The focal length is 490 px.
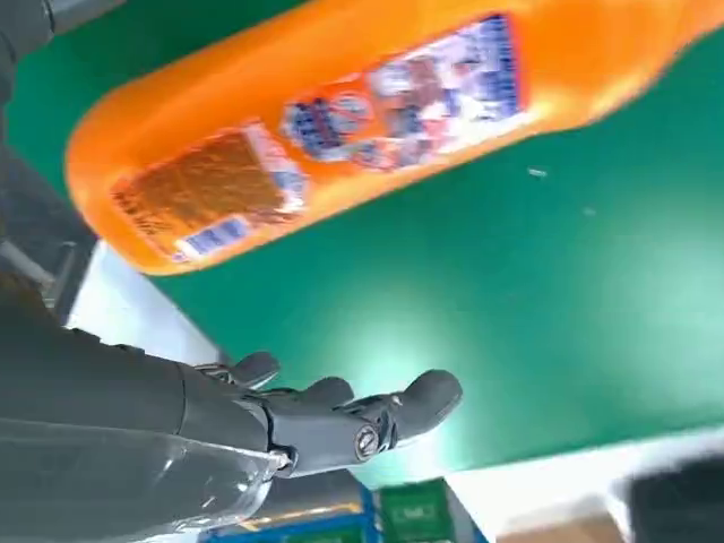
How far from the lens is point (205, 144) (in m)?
0.19

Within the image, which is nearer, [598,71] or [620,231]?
[598,71]

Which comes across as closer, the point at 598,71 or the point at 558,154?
the point at 598,71

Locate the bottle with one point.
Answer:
(375, 125)

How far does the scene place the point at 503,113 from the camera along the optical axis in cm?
19.1

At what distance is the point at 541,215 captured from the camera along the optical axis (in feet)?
1.04

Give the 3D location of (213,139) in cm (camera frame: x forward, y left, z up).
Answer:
(18.8, 5.8, 5.1)

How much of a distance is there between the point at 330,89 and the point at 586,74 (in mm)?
92

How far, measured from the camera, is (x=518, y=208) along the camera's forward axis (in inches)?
12.35

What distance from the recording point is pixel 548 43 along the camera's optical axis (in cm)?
17.3

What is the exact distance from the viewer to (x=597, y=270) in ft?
1.15

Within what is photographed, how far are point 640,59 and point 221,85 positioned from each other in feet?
0.50

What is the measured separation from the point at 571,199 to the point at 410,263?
110mm

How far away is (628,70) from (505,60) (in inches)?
1.75

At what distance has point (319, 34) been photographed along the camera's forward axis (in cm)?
17.5

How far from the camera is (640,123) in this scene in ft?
0.90

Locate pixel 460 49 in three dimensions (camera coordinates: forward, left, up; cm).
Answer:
(17.3, -3.4, 7.8)
